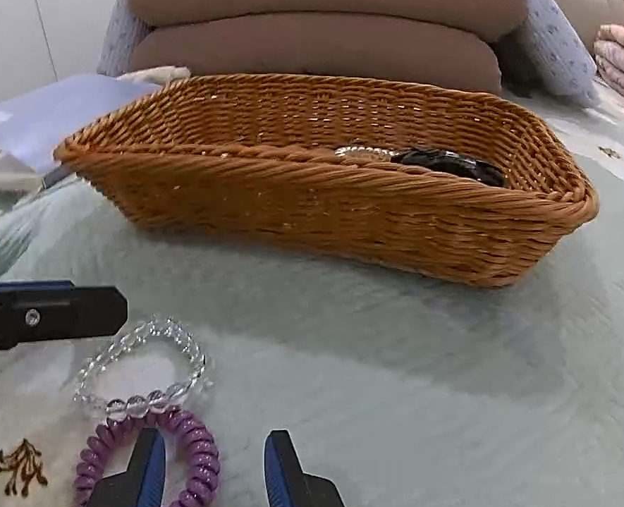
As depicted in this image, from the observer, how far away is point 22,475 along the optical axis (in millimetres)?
117

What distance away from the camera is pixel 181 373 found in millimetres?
164

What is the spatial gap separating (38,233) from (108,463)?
0.683 ft

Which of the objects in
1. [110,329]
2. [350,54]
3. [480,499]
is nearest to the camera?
[480,499]

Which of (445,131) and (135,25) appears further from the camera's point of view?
(135,25)

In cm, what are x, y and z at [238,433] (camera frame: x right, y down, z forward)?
(-2.5, 6.3, 14.2)

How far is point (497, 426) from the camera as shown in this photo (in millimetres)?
144

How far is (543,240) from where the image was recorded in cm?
17.4

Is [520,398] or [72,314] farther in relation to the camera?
[520,398]

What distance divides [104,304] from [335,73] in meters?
0.59

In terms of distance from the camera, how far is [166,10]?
631 mm

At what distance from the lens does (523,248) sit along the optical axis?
0.18m

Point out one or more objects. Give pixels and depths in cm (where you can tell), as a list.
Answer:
- wicker basket (323, 206): 20.1 cm
- purple coil band (174, 460)

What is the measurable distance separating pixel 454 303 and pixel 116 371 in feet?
0.52

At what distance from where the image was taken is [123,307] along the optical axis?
0.15m

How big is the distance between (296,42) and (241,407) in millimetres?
598

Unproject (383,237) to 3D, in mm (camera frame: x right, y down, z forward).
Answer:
(35, -8, 207)

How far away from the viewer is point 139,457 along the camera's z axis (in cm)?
9.1
